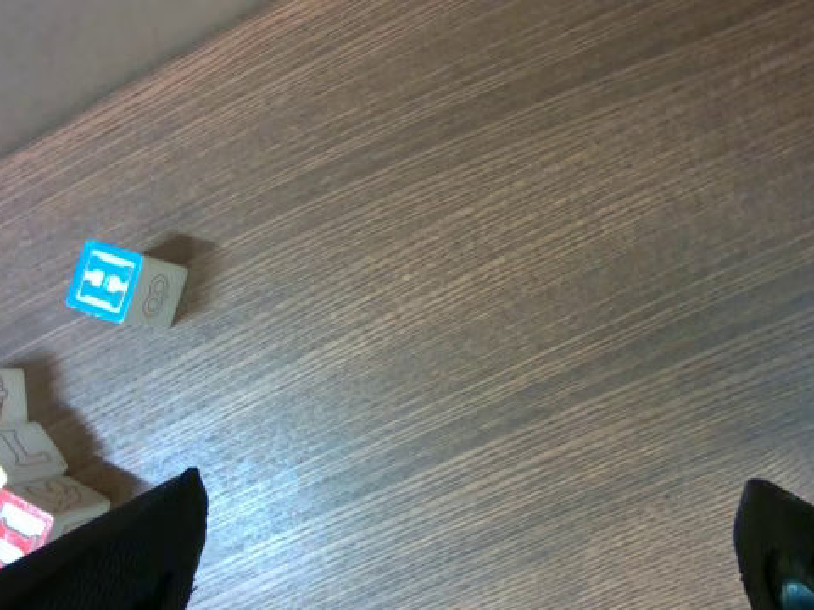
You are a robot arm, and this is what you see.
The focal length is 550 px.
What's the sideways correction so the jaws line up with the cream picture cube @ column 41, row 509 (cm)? Left 17.7 cm
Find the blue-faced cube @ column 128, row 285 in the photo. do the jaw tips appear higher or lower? Lower
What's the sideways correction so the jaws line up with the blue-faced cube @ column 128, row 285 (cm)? Left 14.4 cm
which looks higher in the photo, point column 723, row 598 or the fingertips The fingertips
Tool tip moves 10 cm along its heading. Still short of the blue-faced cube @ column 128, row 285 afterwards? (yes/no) Yes
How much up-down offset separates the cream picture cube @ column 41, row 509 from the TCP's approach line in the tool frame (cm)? Down 9.9 cm
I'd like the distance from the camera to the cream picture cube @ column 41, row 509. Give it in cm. 22.3 cm
